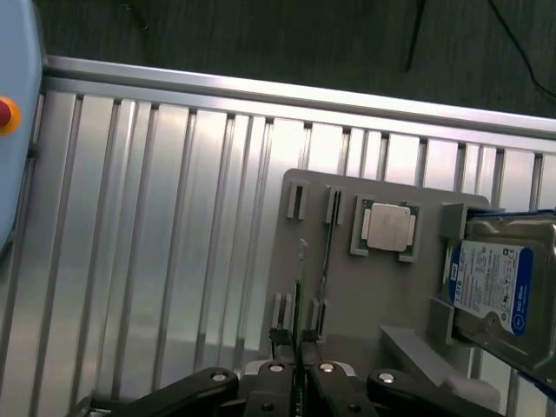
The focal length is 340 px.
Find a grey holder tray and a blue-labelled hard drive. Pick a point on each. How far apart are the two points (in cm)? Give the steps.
Grey holder tray: at (366, 304), depth ≈ 33.5 cm
Blue-labelled hard drive: at (495, 279), depth ≈ 25.1 cm
Gap in the image plane ≈ 8.5 cm
Depth gap = 33.5 − 25.1 = 8.4 cm
Total distance = √(gap in the image plane² + depth gap²) = √(8.5² + 8.4²) = 12.0 cm
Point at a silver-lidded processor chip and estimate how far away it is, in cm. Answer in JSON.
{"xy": [389, 228], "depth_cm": 32.3}
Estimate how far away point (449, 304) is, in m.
0.306
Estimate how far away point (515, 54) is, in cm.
122.4
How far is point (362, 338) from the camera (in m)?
0.334
